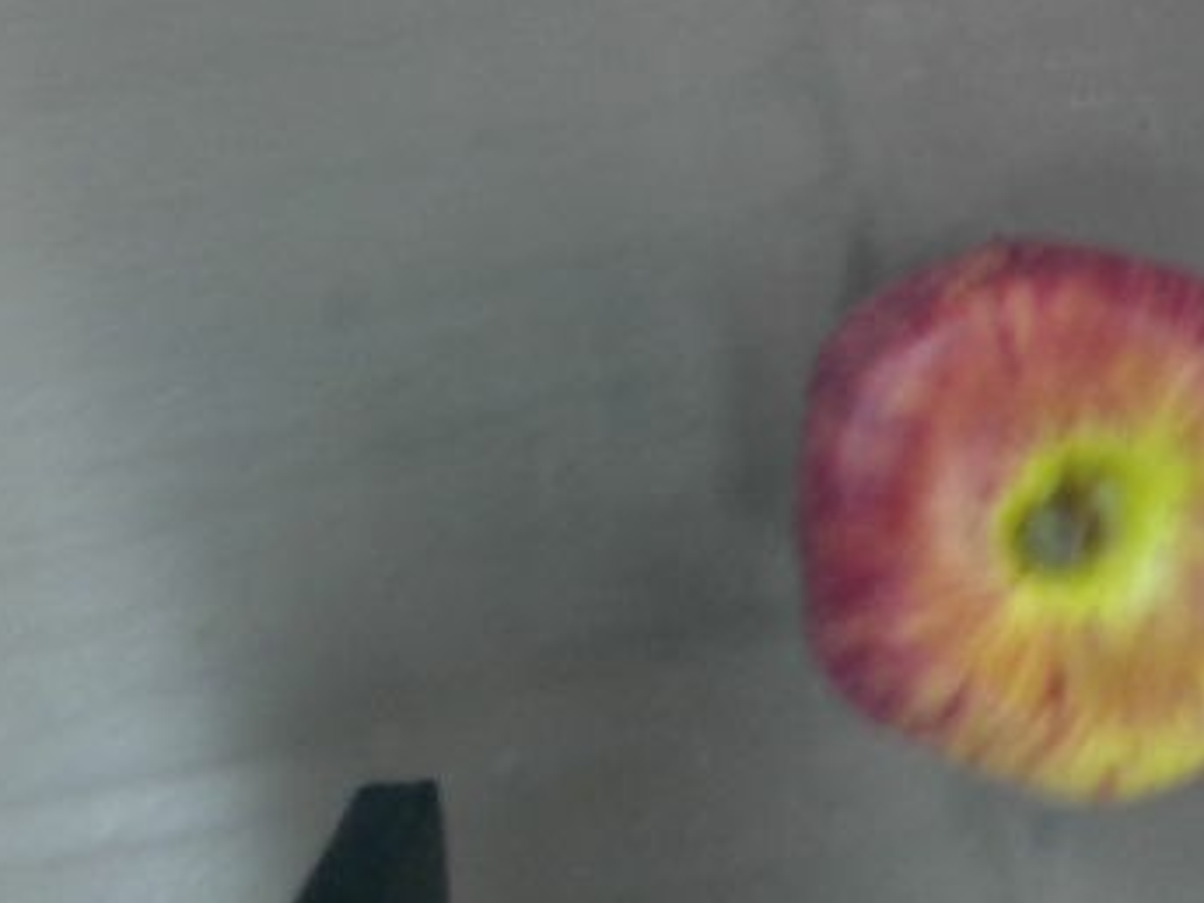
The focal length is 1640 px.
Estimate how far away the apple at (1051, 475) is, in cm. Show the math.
Physical size ≈ 6.5 cm
Endpoints: (1051, 246), (1051, 796)
Size in pixels = 796 - 246 = 550 px
Depth = focal length · physical size / size in pixels = 1640 · 6.5 / 550 = 19.4 cm
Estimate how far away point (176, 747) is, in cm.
24.7
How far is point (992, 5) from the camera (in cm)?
23.8
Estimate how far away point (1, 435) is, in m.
0.24
